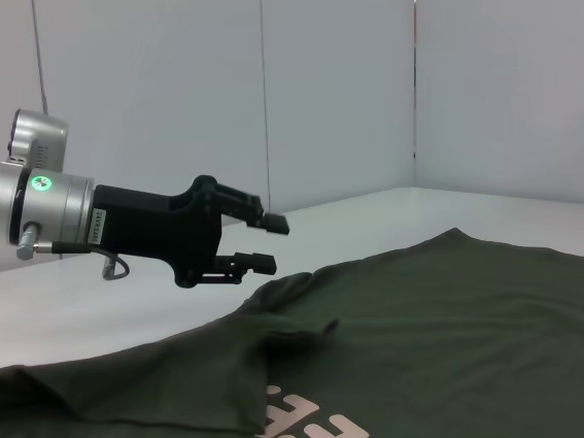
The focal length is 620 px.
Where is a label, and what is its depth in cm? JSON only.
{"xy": [97, 223], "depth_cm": 45.9}
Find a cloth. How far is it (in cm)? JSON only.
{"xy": [456, 340], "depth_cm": 52.6}
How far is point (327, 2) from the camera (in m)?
1.169
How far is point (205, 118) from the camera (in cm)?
103.6
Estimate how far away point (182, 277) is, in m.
0.496
